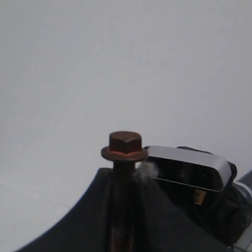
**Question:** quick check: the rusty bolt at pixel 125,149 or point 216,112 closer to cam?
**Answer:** The rusty bolt at pixel 125,149.

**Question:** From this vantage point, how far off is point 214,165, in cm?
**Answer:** 21.5 centimeters.

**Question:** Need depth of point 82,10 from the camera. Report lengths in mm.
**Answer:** 614 millimeters.

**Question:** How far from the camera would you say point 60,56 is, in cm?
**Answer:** 65.4 centimeters.

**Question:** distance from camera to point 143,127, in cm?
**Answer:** 66.3 centimeters.

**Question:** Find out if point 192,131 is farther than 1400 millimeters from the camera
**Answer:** No.

